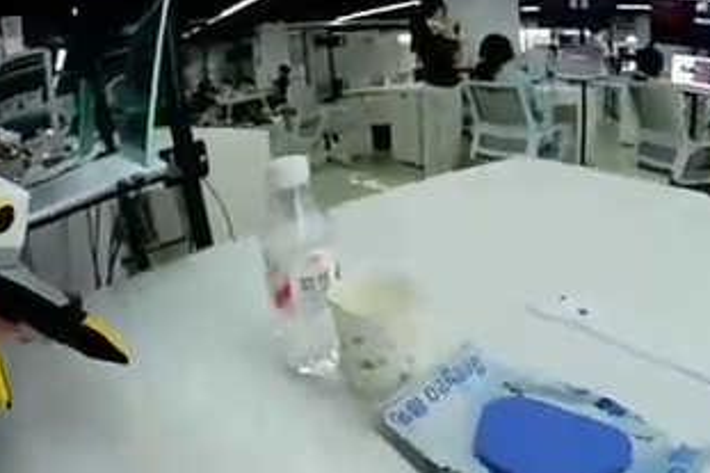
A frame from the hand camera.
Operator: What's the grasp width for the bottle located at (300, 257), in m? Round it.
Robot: My estimate is 0.05 meters.
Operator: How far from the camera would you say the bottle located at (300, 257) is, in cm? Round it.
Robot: Looks like 35 centimeters.
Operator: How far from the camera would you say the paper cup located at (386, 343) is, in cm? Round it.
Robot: Somewhere near 33 centimeters.
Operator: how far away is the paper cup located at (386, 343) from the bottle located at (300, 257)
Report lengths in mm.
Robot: roughly 90 millimeters
